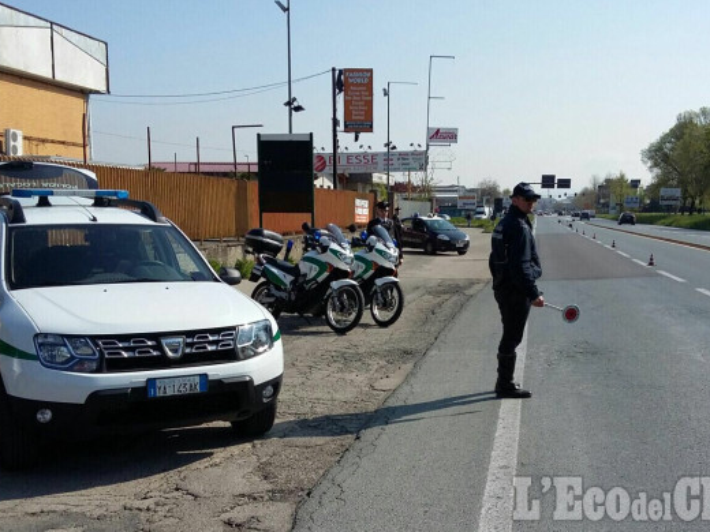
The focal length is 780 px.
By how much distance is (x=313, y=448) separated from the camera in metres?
5.64

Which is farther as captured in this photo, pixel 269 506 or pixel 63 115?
pixel 63 115

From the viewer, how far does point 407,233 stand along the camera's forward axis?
102 feet

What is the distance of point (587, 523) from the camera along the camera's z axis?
415cm

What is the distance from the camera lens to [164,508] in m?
4.53

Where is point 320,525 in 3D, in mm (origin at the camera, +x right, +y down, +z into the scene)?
(-185, 1390, 4192)

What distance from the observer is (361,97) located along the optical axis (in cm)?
4103

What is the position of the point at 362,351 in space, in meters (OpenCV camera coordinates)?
(0.09, 1.04, 9.52)

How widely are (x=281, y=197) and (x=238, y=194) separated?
228 cm

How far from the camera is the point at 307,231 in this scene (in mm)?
11746

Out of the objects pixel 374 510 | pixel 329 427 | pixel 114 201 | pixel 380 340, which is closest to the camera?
pixel 374 510

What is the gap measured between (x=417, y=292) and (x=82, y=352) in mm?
12048

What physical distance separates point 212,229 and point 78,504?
16.0 meters

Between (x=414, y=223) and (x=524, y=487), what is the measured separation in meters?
26.7

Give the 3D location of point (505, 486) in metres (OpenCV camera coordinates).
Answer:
(0.91, 1.33, 4.66)

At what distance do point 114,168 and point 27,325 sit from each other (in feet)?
35.0

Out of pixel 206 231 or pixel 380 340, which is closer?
pixel 380 340

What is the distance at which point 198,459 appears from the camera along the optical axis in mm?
5473

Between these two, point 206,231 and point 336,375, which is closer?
point 336,375

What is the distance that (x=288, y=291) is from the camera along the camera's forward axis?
1114 centimetres

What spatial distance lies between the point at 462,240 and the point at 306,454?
2522 centimetres

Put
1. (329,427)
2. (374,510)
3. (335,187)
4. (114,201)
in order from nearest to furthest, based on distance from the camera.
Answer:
(374,510) → (329,427) → (114,201) → (335,187)

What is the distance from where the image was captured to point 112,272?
6182 millimetres
